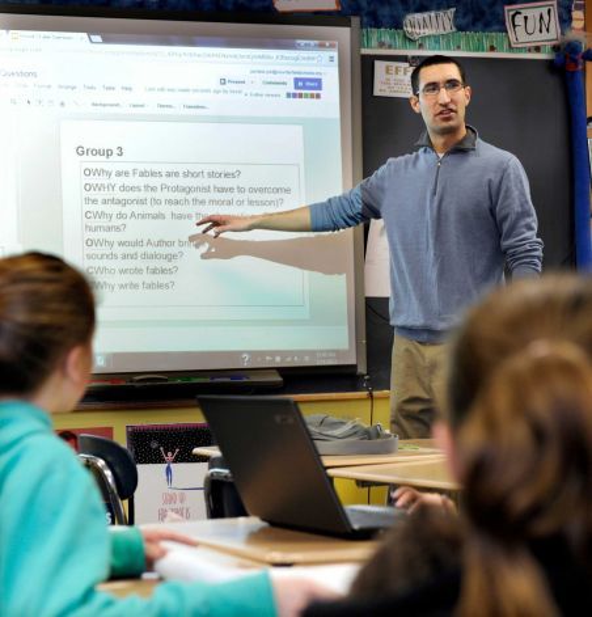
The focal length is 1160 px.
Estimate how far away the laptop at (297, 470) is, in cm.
179.9
